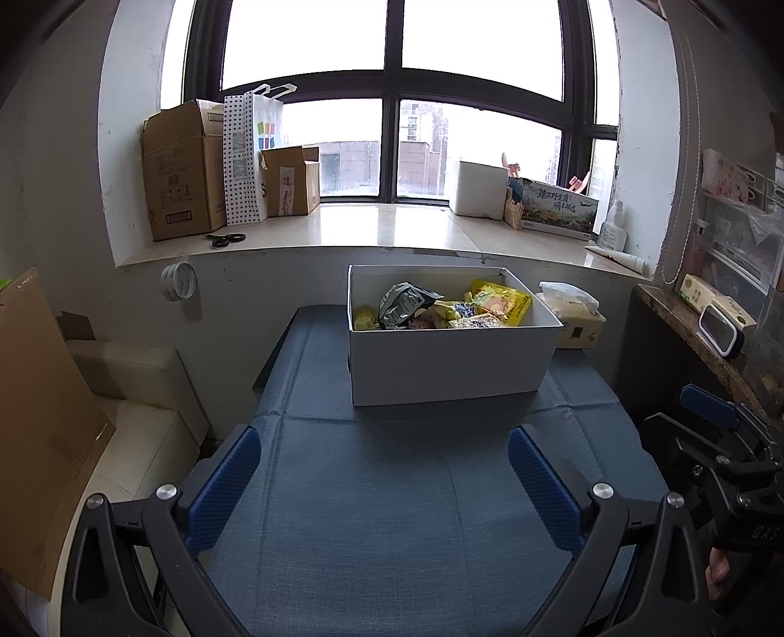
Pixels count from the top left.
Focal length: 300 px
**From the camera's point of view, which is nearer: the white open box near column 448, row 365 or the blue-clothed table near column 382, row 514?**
the blue-clothed table

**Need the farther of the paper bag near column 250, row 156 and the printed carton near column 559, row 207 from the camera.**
the printed carton

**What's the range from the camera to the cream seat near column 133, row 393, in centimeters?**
65.3 centimeters

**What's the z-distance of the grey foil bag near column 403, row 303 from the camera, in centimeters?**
46.8 centimeters

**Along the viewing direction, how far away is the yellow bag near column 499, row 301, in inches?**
18.7 inches

